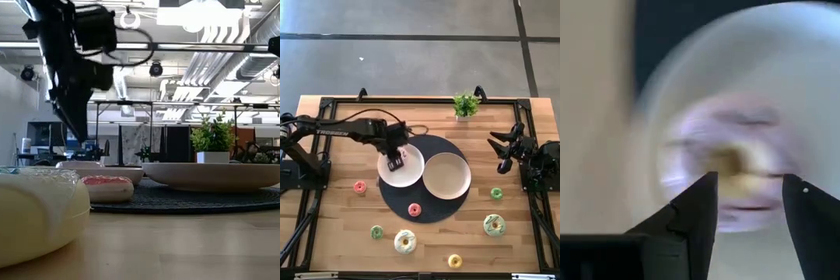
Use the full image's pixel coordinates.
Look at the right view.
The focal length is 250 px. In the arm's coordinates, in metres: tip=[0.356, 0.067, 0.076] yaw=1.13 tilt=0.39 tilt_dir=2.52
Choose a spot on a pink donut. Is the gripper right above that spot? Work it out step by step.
Pink donut: pixel (715, 128)
Going straight down, the gripper lands at: (743, 175)
Gap right in the picture: about -0.018 m
Gap up in the picture: about 0.030 m
Picture right, in the arm's axes = (cos(yaw), sin(yaw)) = (cos(1.13), sin(1.13)) = (0.427, 0.904)
Picture up, in the arm's axes = (-sin(yaw), cos(yaw)) = (-0.904, 0.427)
Move = gap right * picture right + gap up * picture up = -0.018 * (0.427, 0.904) + 0.030 * (-0.904, 0.427) = (-0.035, -0.003) m
Goal = tip + move = (0.356, 0.067) + (-0.035, -0.003) = (0.321, 0.064) m
Length of the move = sqrt((-0.035)^2 + (-0.003)^2) = 0.035 m
Lined up (within 0.02 m)? 0.035 >= 0.02, so no
